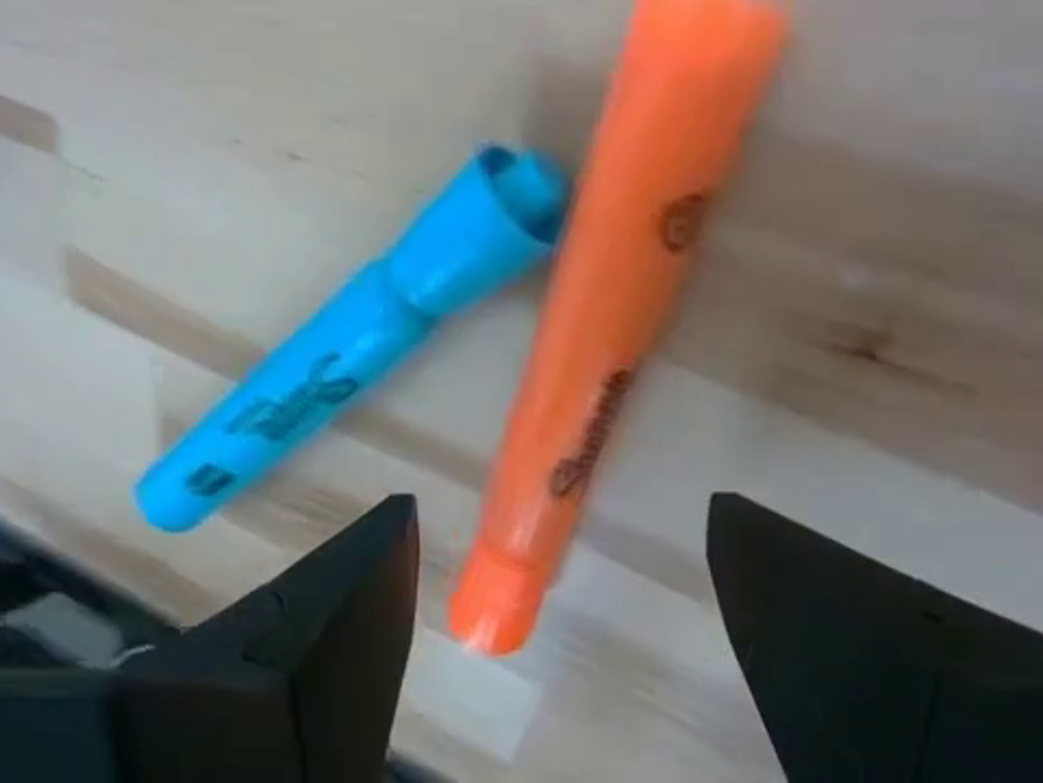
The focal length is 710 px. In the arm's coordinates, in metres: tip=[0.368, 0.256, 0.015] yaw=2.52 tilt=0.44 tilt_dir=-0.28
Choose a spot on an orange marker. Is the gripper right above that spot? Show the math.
Orange marker: pixel (613, 327)
Going straight down, the gripper lands at: (580, 487)
Error right in the picture: about 0.003 m
Error up in the picture: about 0.030 m
Picture right, in the arm's axes = (cos(yaw), sin(yaw)) = (cos(2.52), sin(2.52)) = (-0.813, 0.582)
Picture up, in the arm's axes = (-sin(yaw), cos(yaw)) = (-0.582, -0.813)
Move = error right * picture right + error up * picture up = 0.003 * (-0.813, 0.582) + 0.030 * (-0.582, -0.813) = (-0.020, -0.023) m
Target = tip + move = (0.368, 0.256) + (-0.020, -0.023) = (0.348, 0.233) m
Length of the move = sqrt((-0.020)^2 + (-0.023)^2) = 0.030 m
Lined up (within 0.02 m)? 0.030 >= 0.02, so no
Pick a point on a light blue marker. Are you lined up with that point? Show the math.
Light blue marker: pixel (342, 370)
Going straight down, the gripper lands at: (580, 487)
Error right in the picture: about -0.042 m
Error up in the picture: about 0.014 m
Picture right, in the arm's axes = (cos(yaw), sin(yaw)) = (cos(2.52), sin(2.52)) = (-0.813, 0.582)
Picture up, in the arm's axes = (-sin(yaw), cos(yaw)) = (-0.582, -0.813)
Move = error right * picture right + error up * picture up = -0.042 * (-0.813, 0.582) + 0.014 * (-0.582, -0.813) = (0.026, -0.036) m
Target = tip + move = (0.368, 0.256) + (0.026, -0.036) = (0.394, 0.220) m
Length of the move = sqrt(0.026^2 + (-0.036)^2) = 0.044 m
Lined up (within 0.02 m)? 0.044 >= 0.02, so no
